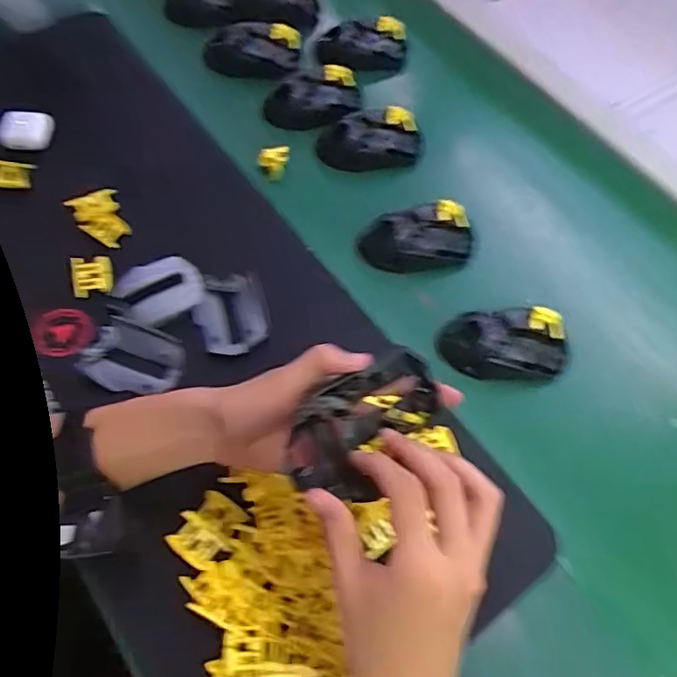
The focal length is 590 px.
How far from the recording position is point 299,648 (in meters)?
0.41

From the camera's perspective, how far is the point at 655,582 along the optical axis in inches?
24.66

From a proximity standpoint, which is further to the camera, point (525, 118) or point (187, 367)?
point (525, 118)

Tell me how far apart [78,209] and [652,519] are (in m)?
0.67

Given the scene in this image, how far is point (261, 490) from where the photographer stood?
445 mm

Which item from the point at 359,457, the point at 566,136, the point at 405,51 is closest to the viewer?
the point at 359,457

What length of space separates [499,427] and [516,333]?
0.16 m

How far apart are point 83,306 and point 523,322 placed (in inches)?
15.77

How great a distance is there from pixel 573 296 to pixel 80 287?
0.50 meters

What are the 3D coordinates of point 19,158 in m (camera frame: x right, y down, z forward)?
(-0.322, -0.182, 0.598)

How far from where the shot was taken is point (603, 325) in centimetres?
63.4

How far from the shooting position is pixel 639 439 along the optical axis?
2.072 feet

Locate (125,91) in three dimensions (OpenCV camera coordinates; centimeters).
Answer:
(-23.3, -27.0, 65.1)

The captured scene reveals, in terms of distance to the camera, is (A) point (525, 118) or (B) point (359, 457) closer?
(B) point (359, 457)

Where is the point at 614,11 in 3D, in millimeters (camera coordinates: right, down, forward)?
(486, -576, 1065)

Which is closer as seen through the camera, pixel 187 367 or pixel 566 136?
pixel 187 367

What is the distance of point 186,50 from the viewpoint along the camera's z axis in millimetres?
741

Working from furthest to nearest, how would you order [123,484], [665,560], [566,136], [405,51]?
[405,51] > [566,136] > [665,560] > [123,484]

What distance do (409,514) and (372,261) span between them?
312 mm

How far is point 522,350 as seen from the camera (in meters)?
0.54

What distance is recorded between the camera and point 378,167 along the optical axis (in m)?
0.66

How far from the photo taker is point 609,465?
64.5cm

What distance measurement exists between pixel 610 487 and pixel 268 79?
597 mm
